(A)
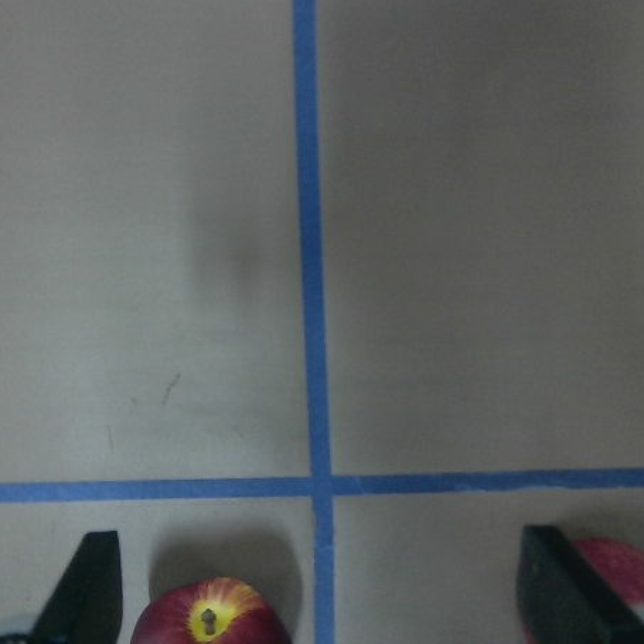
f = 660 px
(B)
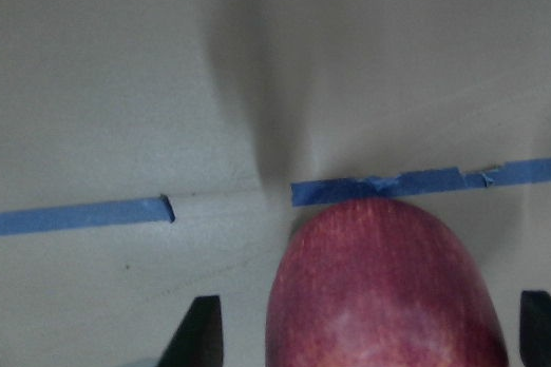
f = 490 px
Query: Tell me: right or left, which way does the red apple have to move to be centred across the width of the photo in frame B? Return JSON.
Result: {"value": "left"}
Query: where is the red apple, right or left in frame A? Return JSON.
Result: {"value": "left"}
